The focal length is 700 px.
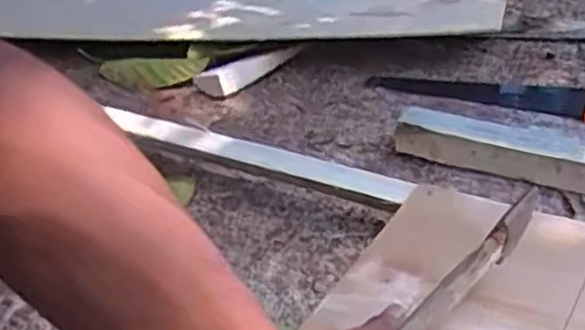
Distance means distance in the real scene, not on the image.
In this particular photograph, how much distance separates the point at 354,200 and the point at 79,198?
1.683 feet

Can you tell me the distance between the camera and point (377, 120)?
0.975 metres

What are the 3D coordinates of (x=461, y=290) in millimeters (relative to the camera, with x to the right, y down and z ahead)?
(125, 93, 512)

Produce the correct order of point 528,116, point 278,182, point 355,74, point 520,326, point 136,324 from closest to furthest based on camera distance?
1. point 136,324
2. point 520,326
3. point 278,182
4. point 528,116
5. point 355,74

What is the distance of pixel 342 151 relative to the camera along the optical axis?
3.037 ft

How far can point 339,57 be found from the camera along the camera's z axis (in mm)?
1129

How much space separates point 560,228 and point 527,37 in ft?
1.936

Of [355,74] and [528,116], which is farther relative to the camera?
[355,74]

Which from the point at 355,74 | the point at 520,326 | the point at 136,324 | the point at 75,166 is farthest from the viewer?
the point at 355,74

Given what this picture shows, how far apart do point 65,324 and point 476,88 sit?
2.751 feet

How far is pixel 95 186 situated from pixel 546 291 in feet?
1.323

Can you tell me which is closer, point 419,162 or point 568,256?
point 568,256

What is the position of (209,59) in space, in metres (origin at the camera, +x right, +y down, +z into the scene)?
(-0.129, -0.167, 1.145)

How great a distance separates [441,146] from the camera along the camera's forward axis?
0.840 meters

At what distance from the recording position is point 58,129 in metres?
0.296

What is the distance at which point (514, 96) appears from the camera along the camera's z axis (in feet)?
3.263

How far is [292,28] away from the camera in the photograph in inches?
45.77

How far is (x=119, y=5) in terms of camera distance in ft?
5.798

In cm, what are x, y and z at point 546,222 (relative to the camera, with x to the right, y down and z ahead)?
(23.7, 5.4, 63.3)

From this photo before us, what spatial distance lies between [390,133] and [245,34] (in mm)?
368

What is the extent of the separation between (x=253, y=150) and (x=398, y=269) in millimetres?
282

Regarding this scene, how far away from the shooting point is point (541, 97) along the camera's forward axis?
98.2 cm
